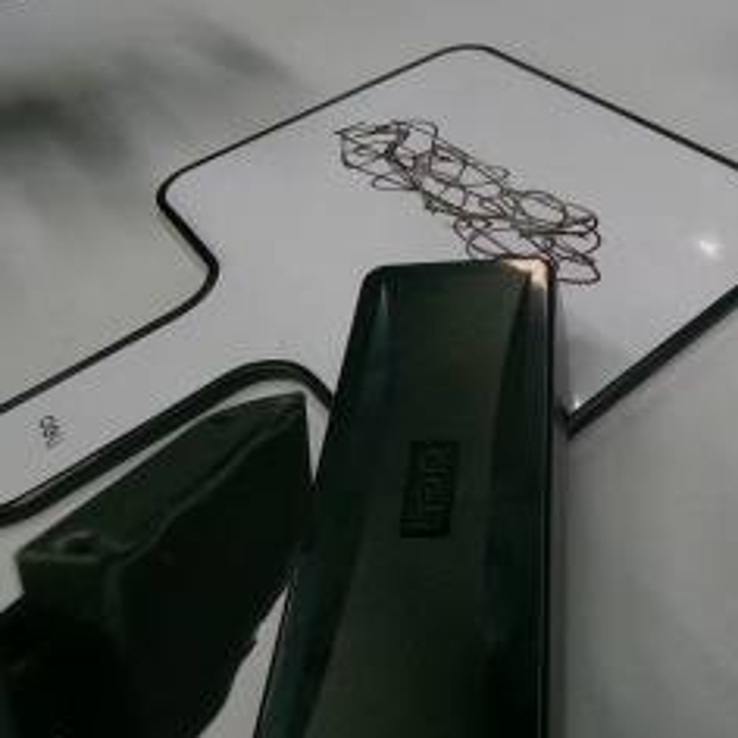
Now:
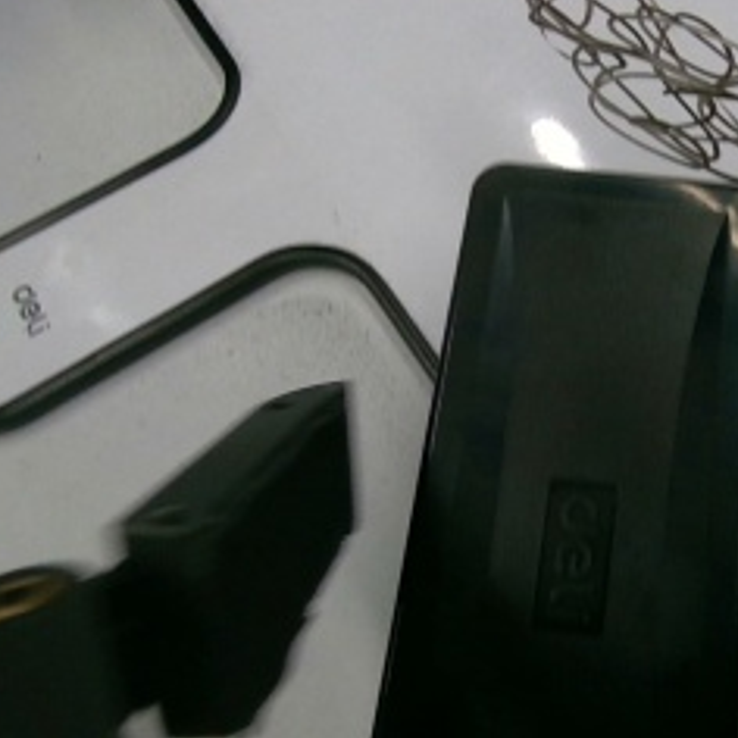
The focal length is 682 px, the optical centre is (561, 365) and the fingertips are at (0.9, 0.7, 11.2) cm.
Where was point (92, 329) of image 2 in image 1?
[95, 438]
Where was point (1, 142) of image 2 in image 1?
[42, 332]
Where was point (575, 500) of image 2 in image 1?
[430, 453]
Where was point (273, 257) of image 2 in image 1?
[236, 372]
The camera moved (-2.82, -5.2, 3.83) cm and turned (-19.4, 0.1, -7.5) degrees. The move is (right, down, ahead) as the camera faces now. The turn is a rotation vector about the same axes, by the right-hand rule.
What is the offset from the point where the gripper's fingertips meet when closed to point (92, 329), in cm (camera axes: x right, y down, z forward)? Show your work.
Same point in image 1: (95, 438)
Lens distortion: small
Corrected for the turn = (95, 438) rotated by (19.4, -0.1, 7.5) degrees = (86, 139)
Disparity in y = 139 − 329 = -190 px
Pixels from centre = 139 − 365 = -226 px
Depth = (focal length × move down − pixels from centre × move ahead) ÷ disparity = (682 × (-5.2) − (-226) × 3.83) ÷ (-190) = (-3546.4 − (-865.58)) ÷ (-190) = -2680.82 ÷ (-190) = 14.1 cm
Right of the camera = (x − centre x) × depth ÷ focal length = (92 − 561) × 14.1 ÷ 682 = -9.7 cm
Down from the camera = (y − centre y) × depth ÷ focal length = (329 − 365) × 14.1 ÷ 682 = -0.7 cm
Offset = (right, down, depth) − fingertips = (-9.7, -0.7, 14.1) − (0.9, 0.7, 11.2) = (-10.6, -1.4, 2.9) cm
Is that point where the fingertips would close? no
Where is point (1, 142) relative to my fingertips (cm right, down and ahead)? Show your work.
Same point in image 1: (42, 332)
Lens distortion: small
Corrected for the turn = (42, 332) rotated by (19.4, -0.1, 7.5) degrees = (15, 10)
Disparity in y = 10 − 142 = -132 px
Pixels from centre = 10 − 365 = -355 px
Depth = (focal length × move down − pixels from centre × move ahead) ÷ disparity = (682 × (-5.2) − (-355) × 3.83) ÷ (-132) = (-3546.4 − (-1359.65)) ÷ (-132) = -2186.75 ÷ (-132) = 16.6 cm
Right of the camera ≈ -13.8 cm
Down from the camera ≈ -5.5 cm
Offset = (right, down, depth) − fingertips = (-13.8, -5.5, 16.6) − (0.9, 0.7, 11.2) = (-14.7, -6.2, 5.4) cm
Is that point where the fingertips would close? no
